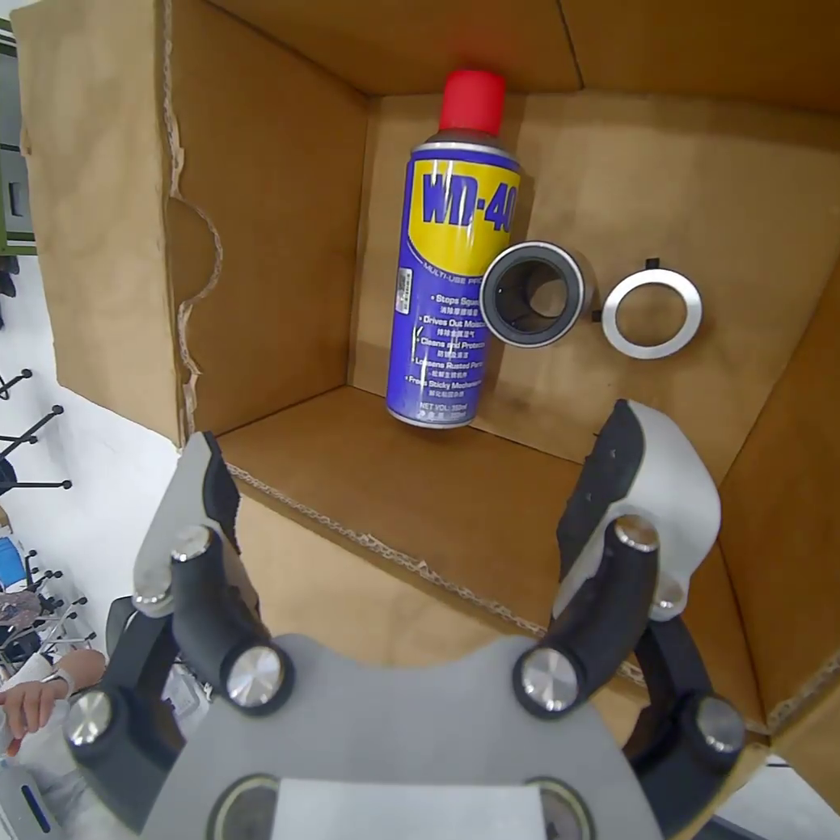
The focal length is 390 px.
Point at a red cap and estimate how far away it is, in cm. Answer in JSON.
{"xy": [474, 103], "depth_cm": 19.2}
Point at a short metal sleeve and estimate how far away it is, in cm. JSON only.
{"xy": [534, 296], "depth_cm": 23.6}
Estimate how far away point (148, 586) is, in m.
0.078
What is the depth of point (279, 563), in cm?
20.2
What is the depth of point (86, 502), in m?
2.164
